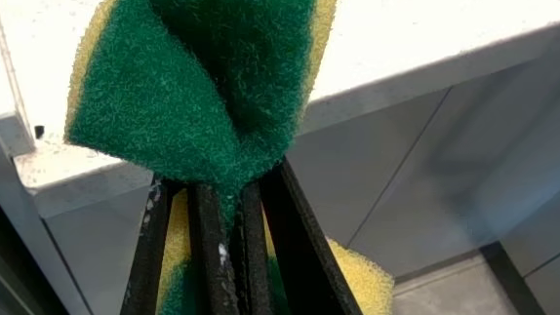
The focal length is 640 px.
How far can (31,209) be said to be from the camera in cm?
35.5

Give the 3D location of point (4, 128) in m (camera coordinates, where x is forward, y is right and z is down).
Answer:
(0.298, -0.138, -0.015)

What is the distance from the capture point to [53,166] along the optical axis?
0.326 meters

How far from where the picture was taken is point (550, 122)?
679 millimetres

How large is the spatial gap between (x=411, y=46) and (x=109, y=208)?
0.212m

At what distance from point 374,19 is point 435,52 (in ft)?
0.137

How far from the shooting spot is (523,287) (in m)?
1.193

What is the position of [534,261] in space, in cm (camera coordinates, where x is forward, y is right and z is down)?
(114.1, 41.3, 17.4)

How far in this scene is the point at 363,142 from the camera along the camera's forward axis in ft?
1.694

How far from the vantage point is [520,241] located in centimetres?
115.2

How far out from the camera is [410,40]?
40.9cm

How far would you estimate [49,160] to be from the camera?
1.071ft

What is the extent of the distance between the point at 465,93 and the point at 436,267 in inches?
27.34

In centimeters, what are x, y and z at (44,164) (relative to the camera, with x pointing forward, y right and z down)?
(32.5, -12.7, 0.3)

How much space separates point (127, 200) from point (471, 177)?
0.457m

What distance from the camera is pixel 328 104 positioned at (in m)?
0.390
